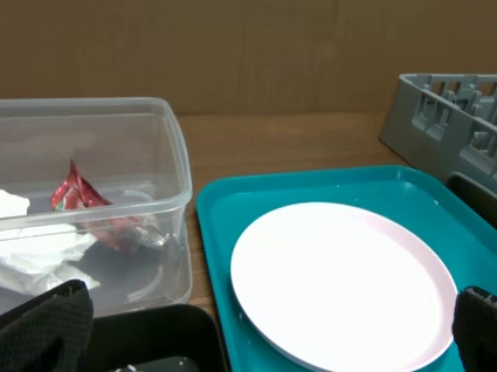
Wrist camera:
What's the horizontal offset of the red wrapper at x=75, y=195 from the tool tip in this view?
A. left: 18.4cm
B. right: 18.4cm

A

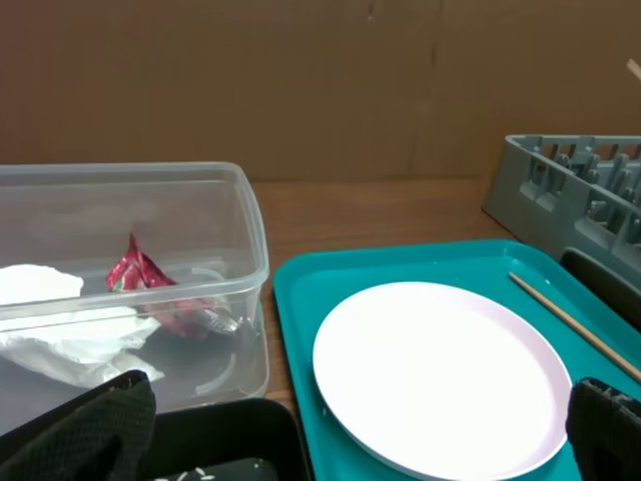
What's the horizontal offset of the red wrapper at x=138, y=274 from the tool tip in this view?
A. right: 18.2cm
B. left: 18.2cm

B

